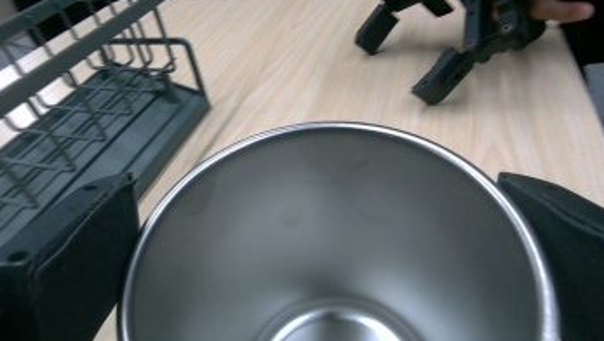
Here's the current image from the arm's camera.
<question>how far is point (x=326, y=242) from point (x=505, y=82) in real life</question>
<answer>A straight line from point (x=505, y=82) to point (x=326, y=242) would be 24.9 cm long.</answer>
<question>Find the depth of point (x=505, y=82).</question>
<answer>The picture puts point (x=505, y=82) at a depth of 29.1 cm.</answer>
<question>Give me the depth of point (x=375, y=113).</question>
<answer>The depth at point (x=375, y=113) is 28.2 cm.</answer>
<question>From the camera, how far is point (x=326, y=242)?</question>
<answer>Seen from the camera, point (x=326, y=242) lies at a depth of 11.0 cm.</answer>
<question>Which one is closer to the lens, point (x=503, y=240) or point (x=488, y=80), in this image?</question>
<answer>Weighing point (x=503, y=240) against point (x=488, y=80) for camera distance, the nearer is point (x=503, y=240).</answer>
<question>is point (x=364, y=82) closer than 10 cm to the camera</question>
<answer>no</answer>
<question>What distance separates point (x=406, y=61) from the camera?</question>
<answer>The range from the camera to point (x=406, y=61) is 33.1 cm.</answer>
